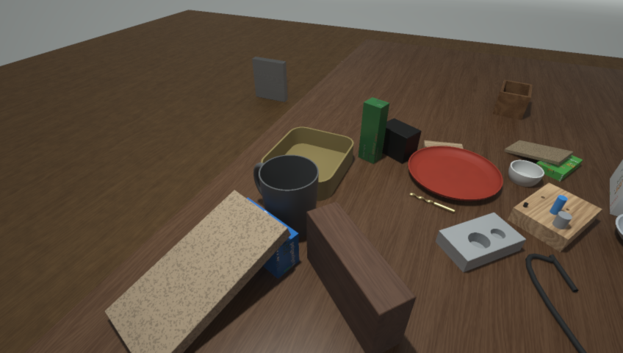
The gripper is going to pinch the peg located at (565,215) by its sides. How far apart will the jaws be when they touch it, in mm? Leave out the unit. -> 17
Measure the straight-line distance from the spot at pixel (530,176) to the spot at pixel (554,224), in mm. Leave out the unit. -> 159
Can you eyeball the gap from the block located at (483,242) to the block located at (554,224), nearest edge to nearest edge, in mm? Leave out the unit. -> 32
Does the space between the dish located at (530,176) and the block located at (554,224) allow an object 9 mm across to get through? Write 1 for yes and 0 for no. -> 1
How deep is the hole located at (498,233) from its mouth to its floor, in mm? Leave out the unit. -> 10
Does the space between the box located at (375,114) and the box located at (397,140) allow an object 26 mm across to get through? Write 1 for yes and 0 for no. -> 0
